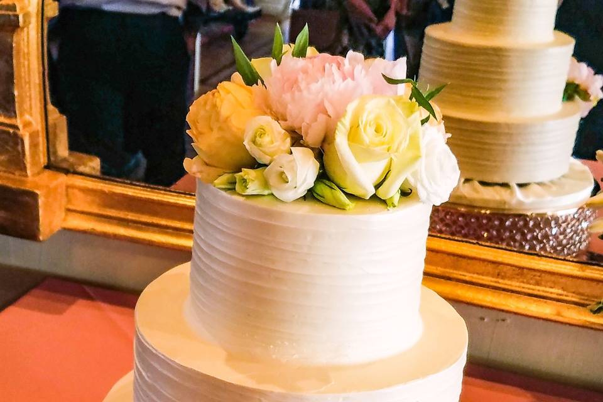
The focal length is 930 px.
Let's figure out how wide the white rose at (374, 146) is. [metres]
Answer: The span of the white rose at (374, 146) from edge to edge is 0.070 metres.
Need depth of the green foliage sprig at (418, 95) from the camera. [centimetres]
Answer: The green foliage sprig at (418, 95) sits 60.7 centimetres from the camera.
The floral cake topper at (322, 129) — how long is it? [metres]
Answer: The longest visible dimension of the floral cake topper at (322, 129) is 0.170 metres.
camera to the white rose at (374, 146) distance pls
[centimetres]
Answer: Relative to the camera, the white rose at (374, 146) sits at a depth of 57.9 centimetres.
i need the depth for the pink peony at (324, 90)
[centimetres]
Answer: The camera sees the pink peony at (324, 90) at a depth of 59.6 centimetres.
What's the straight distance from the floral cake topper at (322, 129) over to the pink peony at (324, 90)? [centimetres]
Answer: The straight-line distance between the floral cake topper at (322, 129) and the pink peony at (324, 90) is 2.5 centimetres.
